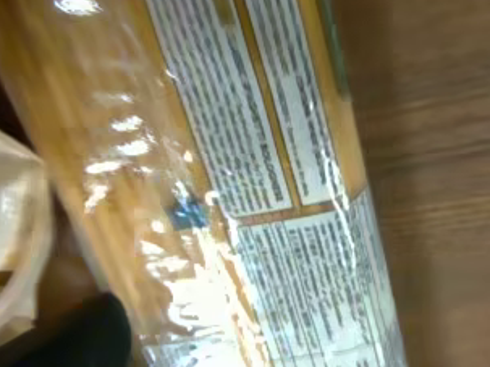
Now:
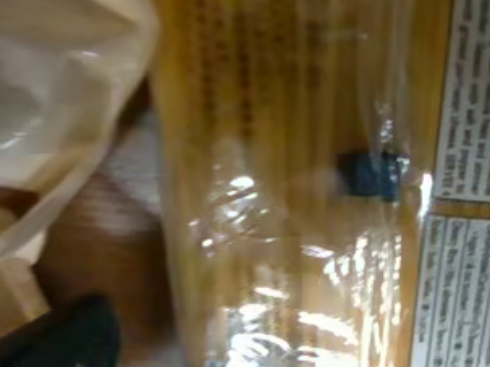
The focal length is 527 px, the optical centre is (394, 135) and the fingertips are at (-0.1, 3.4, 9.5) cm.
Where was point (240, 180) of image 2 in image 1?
[122, 234]
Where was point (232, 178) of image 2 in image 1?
[117, 234]
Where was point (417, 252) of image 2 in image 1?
[231, 251]
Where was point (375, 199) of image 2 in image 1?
[194, 228]
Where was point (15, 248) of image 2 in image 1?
[15, 309]
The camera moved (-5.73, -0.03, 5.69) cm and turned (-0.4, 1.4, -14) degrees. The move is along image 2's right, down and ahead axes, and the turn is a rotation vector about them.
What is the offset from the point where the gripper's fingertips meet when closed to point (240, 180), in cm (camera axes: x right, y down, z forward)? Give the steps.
In image 1: (122, 234)
Lens distortion: small
With the camera's turn undone = (122, 234) rotated by (0.4, -1.4, 14) degrees = (90, 160)
Parallax in x = 90 − 240 = -150 px
Pixels from centre = 90 − 394 = -304 px
Depth = (focal length × move right − pixels from centre × move ahead) ÷ parallax = (527 × (-5.73) − (-304) × 5.69) ÷ (-150) = (-3019.71 − (-1729.76)) ÷ (-150) = -1289.95 ÷ (-150) = 8.6 cm
Right of the camera = (x − centre x) × depth ÷ focal length = (240 − 394) × 8.6 ÷ 527 = -2.5 cm
Down from the camera = (y − centre y) × depth ÷ focal length = (180 − 135) × 8.6 ÷ 527 = 0.7 cm
Offset = (right, down, depth) − fingertips = (-2.5, 0.7, 8.6) − (-0.1, 3.4, 9.5) = (-2.4, -2.7, -0.9) cm
Is that point where the fingertips would close? no
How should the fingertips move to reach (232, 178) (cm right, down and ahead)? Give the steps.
In image 1: (117, 234)
Lens distortion: small
With the camera's turn undone = (117, 234) rotated by (0.4, -1.4, 14) degrees = (85, 159)
Parallax in x = 85 − 232 = -147 px
Pixels from centre = 85 − 394 = -309 px
Depth = (focal length × move right − pixels from centre × move ahead) ÷ parallax = (527 × (-5.73) − (-309) × 5.69) ÷ (-147) = (-3019.71 − (-1758.21)) ÷ (-147) = -1261.5 ÷ (-147) = 8.6 cm
Right of the camera = (x − centre x) × depth ÷ focal length = (232 − 394) × 8.6 ÷ 527 = -2.6 cm
Down from the camera = (y − centre y) × depth ÷ focal length = (178 − 135) × 8.6 ÷ 527 = 0.7 cm
Offset = (right, down, depth) − fingertips = (-2.6, 0.7, 8.6) − (-0.1, 3.4, 9.5) = (-2.5, -2.7, -0.9) cm
Is that point where the fingertips would close? no
